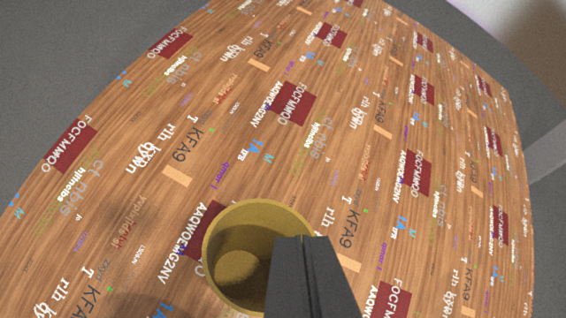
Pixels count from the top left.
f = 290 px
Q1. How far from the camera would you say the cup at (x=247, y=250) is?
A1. about 277 mm

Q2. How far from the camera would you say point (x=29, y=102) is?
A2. about 973 mm

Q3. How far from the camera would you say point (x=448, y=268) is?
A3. about 341 mm

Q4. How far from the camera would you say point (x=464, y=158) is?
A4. about 463 mm

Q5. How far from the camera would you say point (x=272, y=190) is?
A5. about 326 mm

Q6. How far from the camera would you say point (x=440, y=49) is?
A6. about 656 mm

